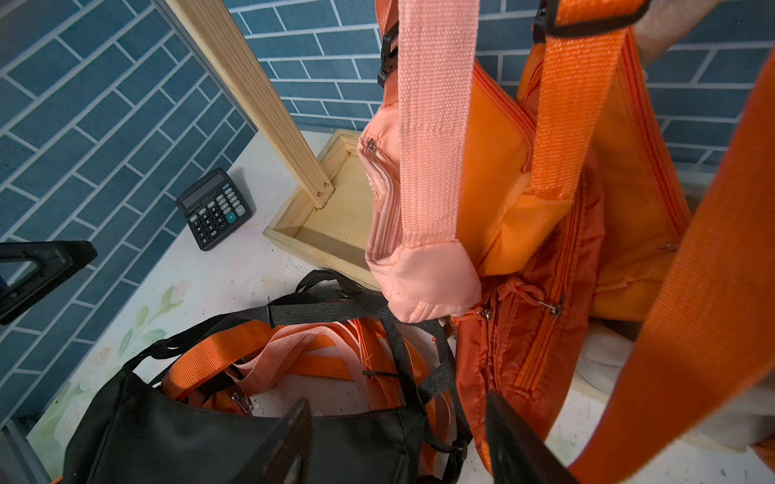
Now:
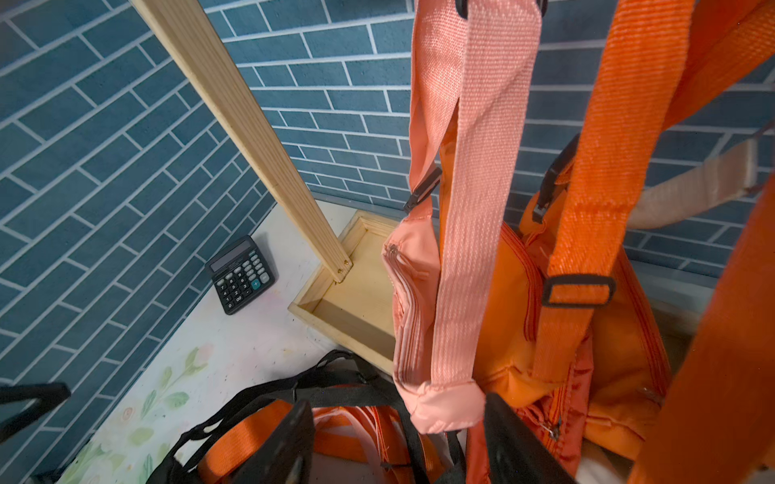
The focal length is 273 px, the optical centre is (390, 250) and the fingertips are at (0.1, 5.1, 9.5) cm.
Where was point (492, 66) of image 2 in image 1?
out of view
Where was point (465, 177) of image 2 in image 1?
out of view
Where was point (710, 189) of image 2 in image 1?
out of view
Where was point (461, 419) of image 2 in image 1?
[447, 300]
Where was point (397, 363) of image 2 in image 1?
[372, 245]
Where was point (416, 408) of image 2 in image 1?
[393, 287]
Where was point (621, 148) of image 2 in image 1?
out of view
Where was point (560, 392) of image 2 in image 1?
[564, 265]
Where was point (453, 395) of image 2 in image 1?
[433, 259]
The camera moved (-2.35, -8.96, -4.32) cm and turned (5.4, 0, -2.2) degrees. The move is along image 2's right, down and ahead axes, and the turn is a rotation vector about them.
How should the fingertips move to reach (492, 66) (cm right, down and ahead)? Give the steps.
Same point in image 1: out of view, so can't triangulate
Depth by eye ≈ 11.3 cm
Right of the camera ≈ 4.2 cm
Down from the camera ≈ -7.1 cm
From the fingertips = (right, down, depth) - fingertips = (4.2, -7.1, 11.3) - (0.1, 5.1, 9.5) = (4.1, -12.2, 1.8) cm
Between the fingers? no
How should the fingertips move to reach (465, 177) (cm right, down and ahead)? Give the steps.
Same point in image 1: out of view, so can't triangulate
Depth by eye ≈ 13.8 cm
Right of the camera ≈ 3.8 cm
Down from the camera ≈ -3.5 cm
From the fingertips = (right, down, depth) - fingertips = (3.8, -3.5, 13.8) - (0.1, 5.1, 9.5) = (3.7, -8.6, 4.3) cm
Between the fingers? no
